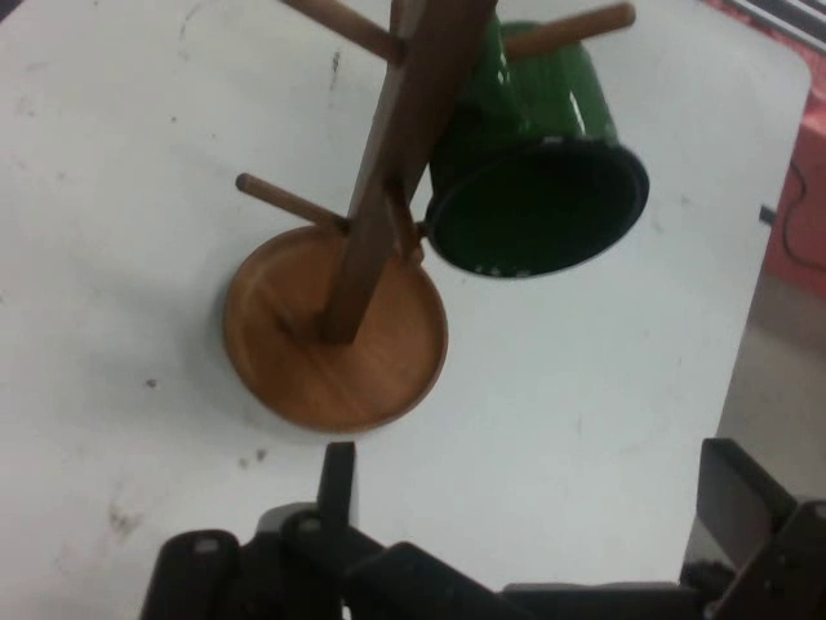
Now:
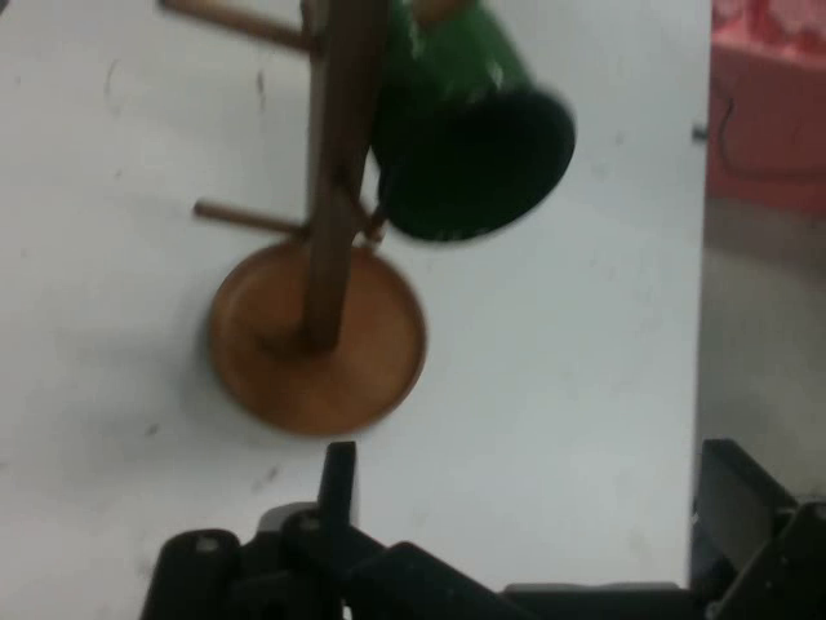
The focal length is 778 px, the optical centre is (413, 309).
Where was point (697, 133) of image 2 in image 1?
[764, 216]
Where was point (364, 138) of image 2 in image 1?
[425, 155]
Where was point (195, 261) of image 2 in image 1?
[233, 226]
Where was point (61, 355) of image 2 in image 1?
[80, 289]
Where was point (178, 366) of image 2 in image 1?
[191, 326]
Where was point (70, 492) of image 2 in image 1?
[56, 427]
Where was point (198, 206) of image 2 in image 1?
[241, 180]
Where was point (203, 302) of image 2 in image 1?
[231, 269]
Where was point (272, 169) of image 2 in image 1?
[331, 152]
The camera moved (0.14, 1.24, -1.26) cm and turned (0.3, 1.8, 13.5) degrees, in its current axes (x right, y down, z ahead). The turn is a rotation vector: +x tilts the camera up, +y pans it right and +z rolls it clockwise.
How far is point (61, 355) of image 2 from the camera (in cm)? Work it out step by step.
In image 1: (80, 289)
Lens distortion: small
With the camera's turn undone = (80, 289) rotated by (-0.3, -1.8, -13.5) degrees = (56, 375)
Shift in y = 375 - 355 = 20 px
Pixels from centre = 375 - 309 = 66 px
Depth = (focal length × move down - pixels from centre × move ahead) / shift = (778 × 1.24 - 66 × (-1.26)) / 20 = (964.72 - (-83.16)) / 20 = 1047.88 / 20 = 52.4 cm
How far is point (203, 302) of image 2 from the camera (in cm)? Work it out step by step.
In image 1: (231, 269)
Lens distortion: small
With the camera's turn undone = (231, 269) rotated by (-0.3, -1.8, -13.5) degrees = (201, 320)
Shift in y = 320 - 302 = 18 px
Pixels from centre = 320 - 309 = 11 px
Depth = (focal length × move down - pixels from centre × move ahead) / shift = (778 × 1.24 - 11 × (-1.26)) / 18 = (964.72 - (-13.86)) / 18 = 978.58 / 18 = 54.4 cm
